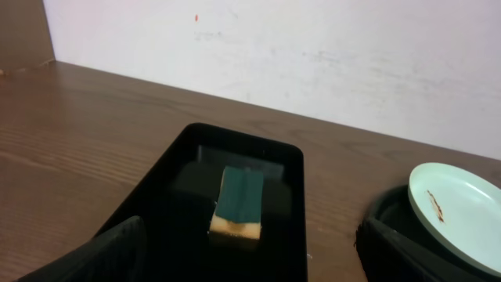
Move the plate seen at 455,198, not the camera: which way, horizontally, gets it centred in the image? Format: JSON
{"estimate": "left"}

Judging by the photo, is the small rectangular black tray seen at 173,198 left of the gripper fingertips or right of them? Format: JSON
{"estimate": "left"}

